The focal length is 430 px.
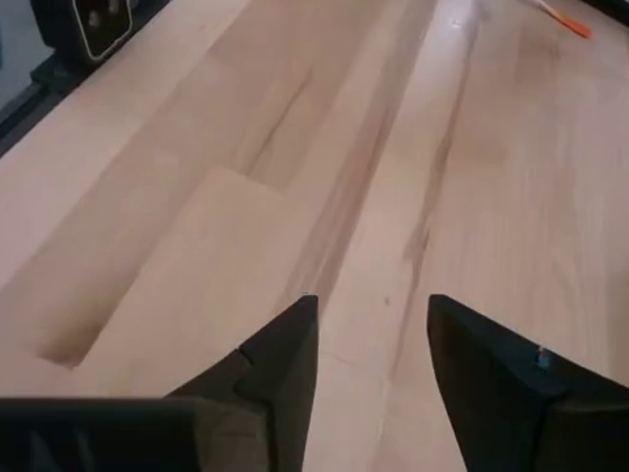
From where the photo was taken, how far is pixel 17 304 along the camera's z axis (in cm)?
19.5

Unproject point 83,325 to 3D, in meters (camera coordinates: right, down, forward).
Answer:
(-0.105, 0.041, 0.198)

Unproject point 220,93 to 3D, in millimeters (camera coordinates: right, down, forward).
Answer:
(-62, -94, 287)

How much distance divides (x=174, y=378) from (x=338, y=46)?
276 millimetres

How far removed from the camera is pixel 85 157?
23.9cm

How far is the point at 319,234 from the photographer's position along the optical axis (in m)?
0.255

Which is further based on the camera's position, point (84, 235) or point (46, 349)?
point (84, 235)

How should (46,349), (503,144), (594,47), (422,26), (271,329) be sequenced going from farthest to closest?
(594,47)
(422,26)
(503,144)
(46,349)
(271,329)

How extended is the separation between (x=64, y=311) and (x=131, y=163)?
3.50 inches

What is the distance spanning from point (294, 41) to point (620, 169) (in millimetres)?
306

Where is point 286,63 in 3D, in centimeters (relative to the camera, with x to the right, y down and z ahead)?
(-2.1, -12.8, 31.9)

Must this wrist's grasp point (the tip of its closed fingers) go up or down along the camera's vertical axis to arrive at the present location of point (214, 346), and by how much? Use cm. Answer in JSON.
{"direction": "down", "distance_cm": 3.4}

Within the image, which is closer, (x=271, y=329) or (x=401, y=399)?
(x=271, y=329)

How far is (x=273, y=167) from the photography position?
0.269 meters

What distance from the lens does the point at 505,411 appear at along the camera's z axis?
0.222ft

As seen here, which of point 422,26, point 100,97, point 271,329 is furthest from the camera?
point 422,26

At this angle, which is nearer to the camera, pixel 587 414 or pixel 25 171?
pixel 587 414

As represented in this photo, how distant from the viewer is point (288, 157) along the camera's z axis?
27.6 cm

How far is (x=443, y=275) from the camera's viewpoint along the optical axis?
0.263m

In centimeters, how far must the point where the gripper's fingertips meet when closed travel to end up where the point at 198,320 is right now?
12.8

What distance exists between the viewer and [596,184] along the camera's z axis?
0.350 m

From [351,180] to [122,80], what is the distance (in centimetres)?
15.6

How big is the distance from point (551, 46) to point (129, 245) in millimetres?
457

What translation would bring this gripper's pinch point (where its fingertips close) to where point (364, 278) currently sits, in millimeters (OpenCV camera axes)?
(14, 6, 139)

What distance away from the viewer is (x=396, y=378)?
224 mm

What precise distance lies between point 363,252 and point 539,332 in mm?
123

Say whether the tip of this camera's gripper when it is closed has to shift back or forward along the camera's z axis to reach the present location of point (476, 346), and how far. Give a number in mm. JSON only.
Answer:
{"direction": "back", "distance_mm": 32}
